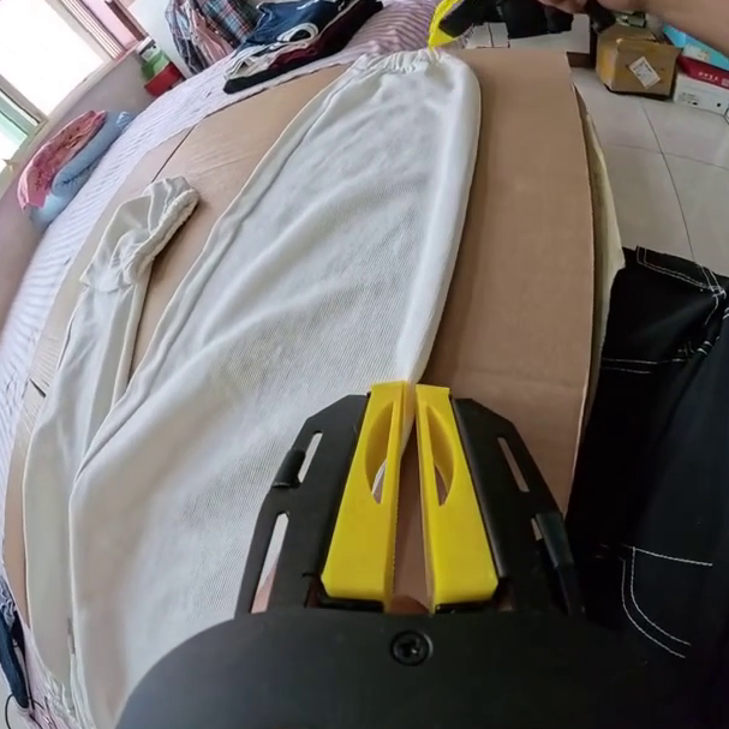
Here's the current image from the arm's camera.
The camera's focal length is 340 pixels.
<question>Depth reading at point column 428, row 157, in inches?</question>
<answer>Around 11 in.</answer>
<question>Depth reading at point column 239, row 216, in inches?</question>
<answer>Around 14 in.</answer>
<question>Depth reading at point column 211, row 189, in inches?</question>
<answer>Around 18 in.</answer>
